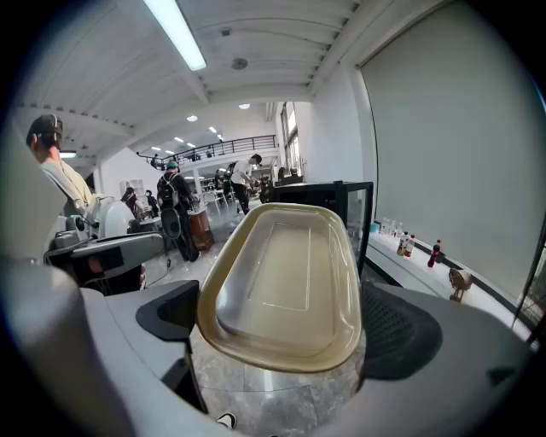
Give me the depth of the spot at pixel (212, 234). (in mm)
Approx. 2850 mm.
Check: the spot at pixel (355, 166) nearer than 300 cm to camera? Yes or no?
Yes.
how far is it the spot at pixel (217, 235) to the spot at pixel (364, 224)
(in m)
Approx. 2.902 m.
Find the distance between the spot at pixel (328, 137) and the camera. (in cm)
Approx. 203.0 cm.
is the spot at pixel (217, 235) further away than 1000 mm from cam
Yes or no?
Yes.
